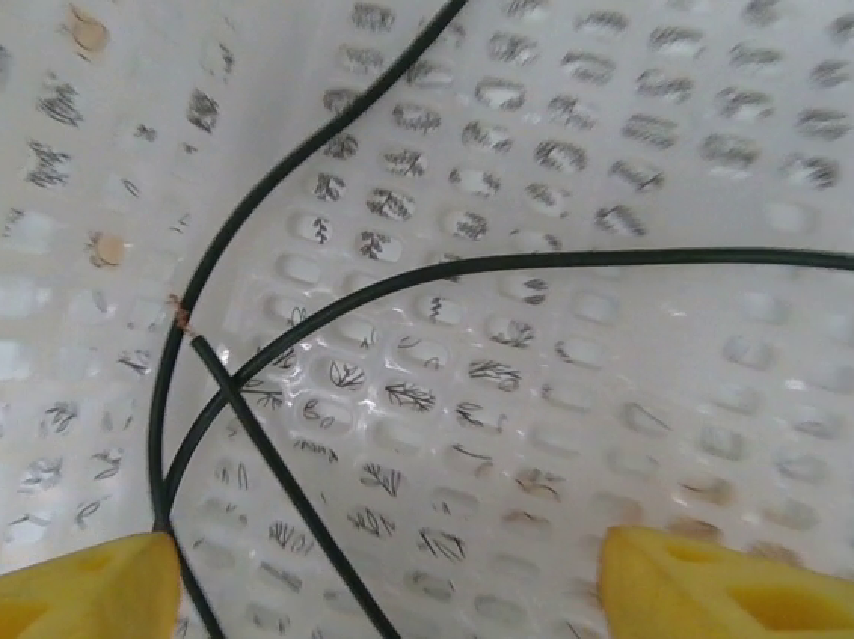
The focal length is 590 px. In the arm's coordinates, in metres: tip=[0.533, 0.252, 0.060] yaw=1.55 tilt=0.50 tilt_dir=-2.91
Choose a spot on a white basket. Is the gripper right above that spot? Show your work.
White basket: pixel (471, 425)
Going straight down, the gripper lands at: (409, 508)
Offset right in the picture: about 0.014 m
Offset up in the picture: about 0.017 m
Picture right, in the arm's axes = (cos(yaw), sin(yaw)) = (cos(1.55), sin(1.55)) = (0.021, 1.000)
Picture up, in the arm's axes = (-sin(yaw), cos(yaw)) = (-1.000, 0.021)
Move = offset right * picture right + offset up * picture up = 0.014 * (0.021, 1.000) + 0.017 * (-1.000, 0.021) = (-0.017, 0.014) m
Target = tip + move = (0.533, 0.252) + (-0.017, 0.014) = (0.516, 0.266) m
Distance to move = sqrt((-0.017)^2 + 0.014^2) = 0.022 m
Lined up (within 0.02 m)? 0.022 >= 0.02, so no
